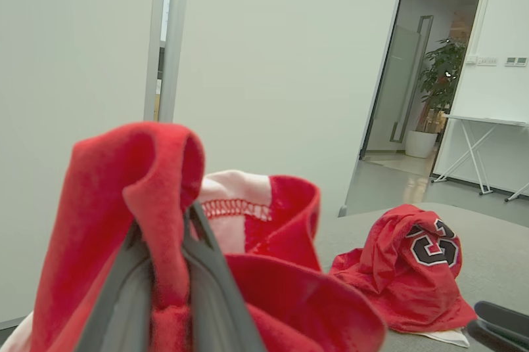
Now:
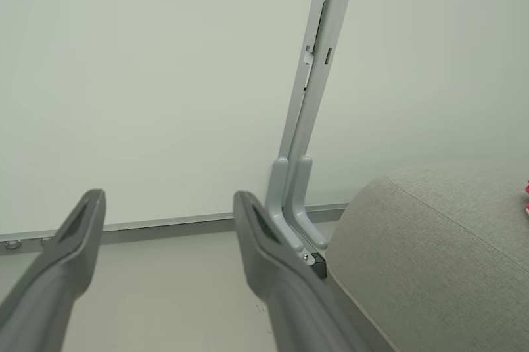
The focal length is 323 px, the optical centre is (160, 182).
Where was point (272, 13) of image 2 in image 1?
[109, 120]
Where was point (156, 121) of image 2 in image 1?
[4, 217]
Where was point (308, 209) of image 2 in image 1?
hidden
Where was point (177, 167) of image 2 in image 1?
[32, 260]
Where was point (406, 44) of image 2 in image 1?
[222, 141]
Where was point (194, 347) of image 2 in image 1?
out of view
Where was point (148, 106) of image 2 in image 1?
out of view
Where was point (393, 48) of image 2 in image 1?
[212, 144]
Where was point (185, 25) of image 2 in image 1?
[28, 129]
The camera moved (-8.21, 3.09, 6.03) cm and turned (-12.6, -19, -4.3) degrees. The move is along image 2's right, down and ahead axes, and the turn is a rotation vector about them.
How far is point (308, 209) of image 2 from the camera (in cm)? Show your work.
Same point in image 1: hidden, so can't triangulate
Depth ~ 92.1 cm
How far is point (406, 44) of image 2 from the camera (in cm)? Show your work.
Same point in image 1: (222, 141)
Lens distortion: too large to triangulate
Depth ~ 72.8 cm
